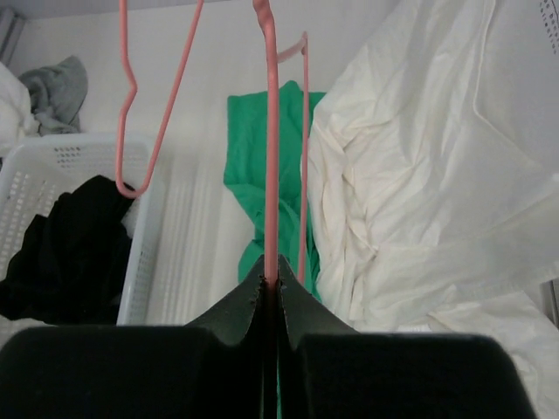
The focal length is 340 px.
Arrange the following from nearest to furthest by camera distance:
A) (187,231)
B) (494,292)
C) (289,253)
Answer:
(494,292) → (289,253) → (187,231)

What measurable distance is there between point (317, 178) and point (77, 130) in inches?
18.80

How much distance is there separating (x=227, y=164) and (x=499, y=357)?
0.546 meters

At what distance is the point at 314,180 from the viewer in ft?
1.562

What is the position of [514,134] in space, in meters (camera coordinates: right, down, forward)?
(0.208, -0.069, 0.299)

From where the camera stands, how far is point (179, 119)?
0.618m

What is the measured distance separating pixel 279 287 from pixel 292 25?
63.7cm

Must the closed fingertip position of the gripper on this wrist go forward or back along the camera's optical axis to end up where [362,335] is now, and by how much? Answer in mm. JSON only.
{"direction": "back", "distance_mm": 115}

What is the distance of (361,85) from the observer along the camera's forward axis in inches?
20.01

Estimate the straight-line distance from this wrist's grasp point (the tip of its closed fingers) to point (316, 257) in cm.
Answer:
31.8

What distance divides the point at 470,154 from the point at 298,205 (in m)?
0.223

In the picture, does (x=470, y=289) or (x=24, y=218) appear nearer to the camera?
(x=470, y=289)

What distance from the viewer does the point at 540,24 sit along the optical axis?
260mm

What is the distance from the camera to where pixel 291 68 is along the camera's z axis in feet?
1.970

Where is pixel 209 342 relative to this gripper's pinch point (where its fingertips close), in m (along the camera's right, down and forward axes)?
(-0.004, -0.006, -0.113)

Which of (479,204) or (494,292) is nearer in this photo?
(494,292)

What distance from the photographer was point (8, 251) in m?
0.519

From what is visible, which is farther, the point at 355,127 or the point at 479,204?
the point at 355,127

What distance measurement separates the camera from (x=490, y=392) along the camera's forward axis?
30 millimetres

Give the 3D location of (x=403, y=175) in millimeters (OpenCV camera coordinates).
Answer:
(159, -47, 435)

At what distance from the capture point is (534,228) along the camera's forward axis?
25.6 centimetres

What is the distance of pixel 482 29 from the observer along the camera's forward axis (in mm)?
313

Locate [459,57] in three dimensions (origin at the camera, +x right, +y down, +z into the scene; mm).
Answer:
(181, -156, 340)

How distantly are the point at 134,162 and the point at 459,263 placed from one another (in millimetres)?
474

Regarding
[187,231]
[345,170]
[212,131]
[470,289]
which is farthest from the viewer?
[212,131]

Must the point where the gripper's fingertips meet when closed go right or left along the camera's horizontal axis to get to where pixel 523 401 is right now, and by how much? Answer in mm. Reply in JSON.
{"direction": "right", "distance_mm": 25}

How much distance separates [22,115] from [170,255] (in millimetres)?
390
